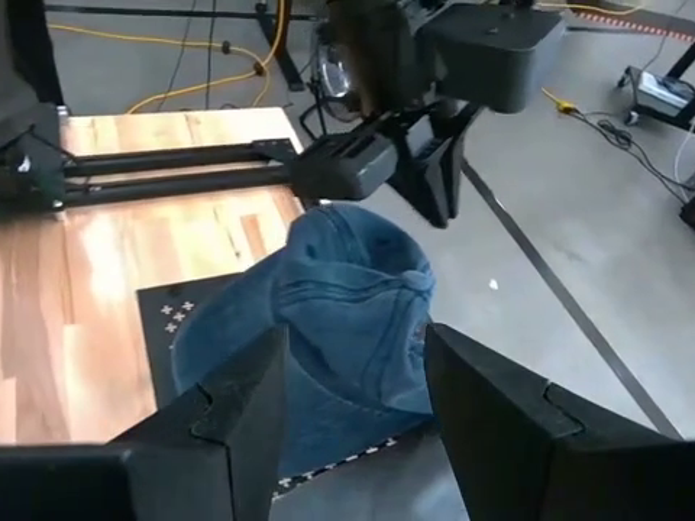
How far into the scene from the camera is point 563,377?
166.2 cm

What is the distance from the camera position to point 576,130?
2.815 m

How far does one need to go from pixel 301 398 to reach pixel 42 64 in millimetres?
821

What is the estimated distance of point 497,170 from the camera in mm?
2363

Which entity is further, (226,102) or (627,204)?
(627,204)

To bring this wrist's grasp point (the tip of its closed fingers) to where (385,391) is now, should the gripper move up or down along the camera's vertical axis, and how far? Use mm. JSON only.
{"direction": "down", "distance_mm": 51}

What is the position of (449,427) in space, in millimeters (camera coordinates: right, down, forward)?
(20, 32, 92)

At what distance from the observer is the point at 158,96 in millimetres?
2081

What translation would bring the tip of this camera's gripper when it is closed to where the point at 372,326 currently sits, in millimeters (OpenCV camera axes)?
(9, 16, 138)

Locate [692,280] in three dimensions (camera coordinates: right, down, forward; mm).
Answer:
(1549, 88, 2195)

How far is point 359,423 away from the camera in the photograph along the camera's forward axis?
29.9 cm

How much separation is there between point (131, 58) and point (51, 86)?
162.6 cm

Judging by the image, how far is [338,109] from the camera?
2137 millimetres

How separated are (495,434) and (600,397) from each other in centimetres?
183.4

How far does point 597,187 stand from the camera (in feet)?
8.162

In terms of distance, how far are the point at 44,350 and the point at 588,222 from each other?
7.678 ft

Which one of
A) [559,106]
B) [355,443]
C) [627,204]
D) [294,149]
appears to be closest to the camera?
[355,443]

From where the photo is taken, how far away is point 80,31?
7.380 feet

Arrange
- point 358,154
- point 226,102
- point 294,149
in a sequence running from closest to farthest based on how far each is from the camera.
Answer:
1. point 358,154
2. point 294,149
3. point 226,102

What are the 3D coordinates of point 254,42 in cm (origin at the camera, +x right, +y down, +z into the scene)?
(-52.1, -120.9, 256.9)

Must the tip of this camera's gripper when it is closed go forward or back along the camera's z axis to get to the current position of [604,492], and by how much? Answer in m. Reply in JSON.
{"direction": "back", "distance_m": 0.058}

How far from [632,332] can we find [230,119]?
1.798 metres

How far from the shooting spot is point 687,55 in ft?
10.017

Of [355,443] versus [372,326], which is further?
[355,443]

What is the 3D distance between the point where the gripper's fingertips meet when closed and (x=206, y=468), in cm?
6.3

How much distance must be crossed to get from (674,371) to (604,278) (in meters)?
0.431
